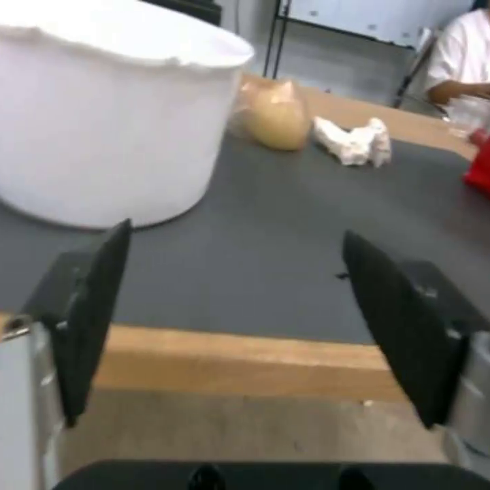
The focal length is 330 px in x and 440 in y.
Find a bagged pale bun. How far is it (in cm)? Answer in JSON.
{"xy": [277, 121], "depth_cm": 38.4}
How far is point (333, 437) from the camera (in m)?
1.063
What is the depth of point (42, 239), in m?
0.207
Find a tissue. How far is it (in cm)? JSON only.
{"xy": [361, 145], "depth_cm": 42.4}
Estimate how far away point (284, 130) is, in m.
0.388
